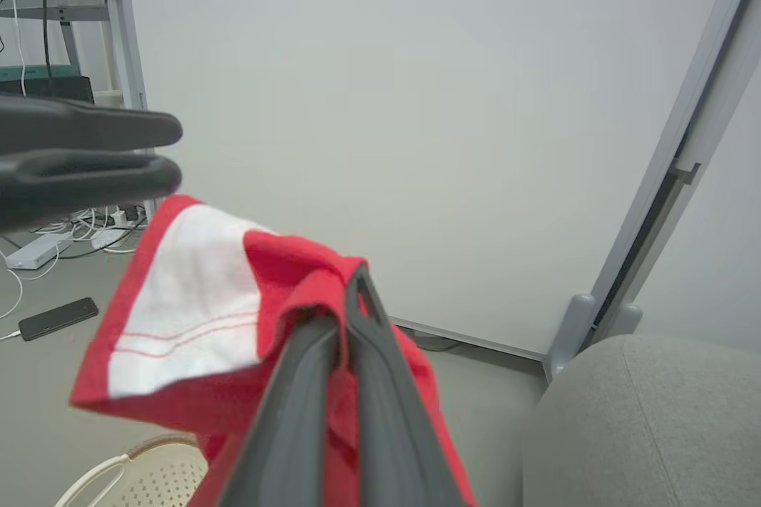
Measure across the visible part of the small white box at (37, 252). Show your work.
Real span ≈ 19.9 cm
Endpoints: (12, 268), (70, 233)
Span in the image = √((70 − 12)² + (268 − 233)²) = 68 px
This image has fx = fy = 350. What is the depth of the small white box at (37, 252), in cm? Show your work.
Depth = focal length × real span / span in the image = 350 × 19.9 / 68 = 102.4 cm
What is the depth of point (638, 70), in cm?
46.8
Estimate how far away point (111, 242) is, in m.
1.137
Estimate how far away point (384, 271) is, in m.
0.749
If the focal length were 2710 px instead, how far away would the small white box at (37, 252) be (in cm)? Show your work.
Depth = focal length × real span / span in the image = 2710 × 19.9 / 68 = 793.1 cm
